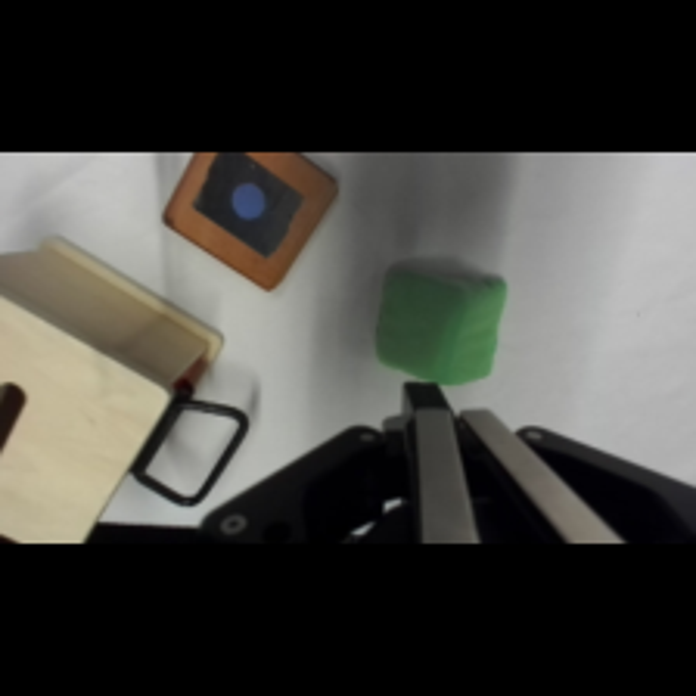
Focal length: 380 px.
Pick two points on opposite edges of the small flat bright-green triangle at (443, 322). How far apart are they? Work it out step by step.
Physical size ≈ 9.6 cm
Edges: (381, 312), (498, 331)
Size in pixels = √((498 − 381)² + (331 − 312)²) = 119 px
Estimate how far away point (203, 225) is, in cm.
25.8
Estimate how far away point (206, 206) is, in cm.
25.4
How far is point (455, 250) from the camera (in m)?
0.303
